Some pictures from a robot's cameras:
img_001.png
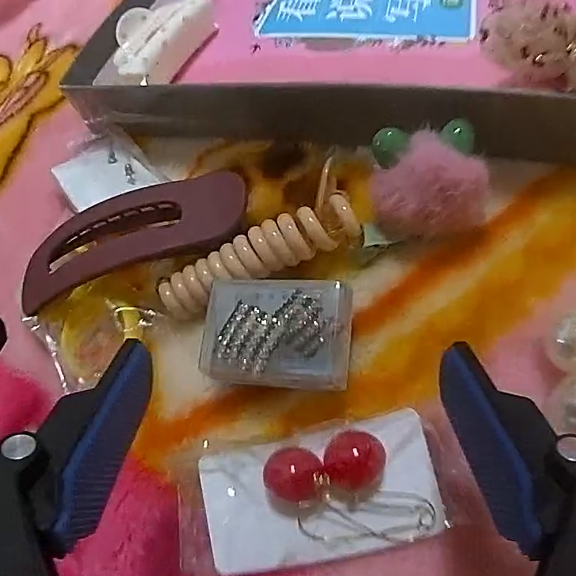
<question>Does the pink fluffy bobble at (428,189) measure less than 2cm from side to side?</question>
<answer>no</answer>
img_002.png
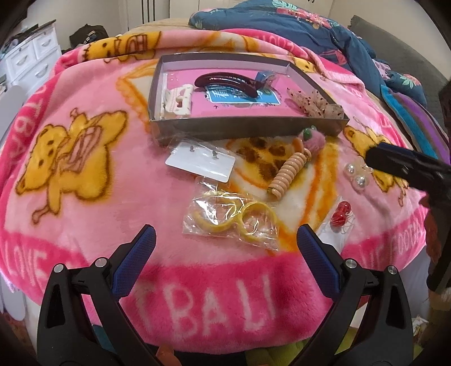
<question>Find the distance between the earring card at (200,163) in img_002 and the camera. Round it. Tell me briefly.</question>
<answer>The distance from the camera to the earring card at (200,163) in img_002 is 17cm.</answer>
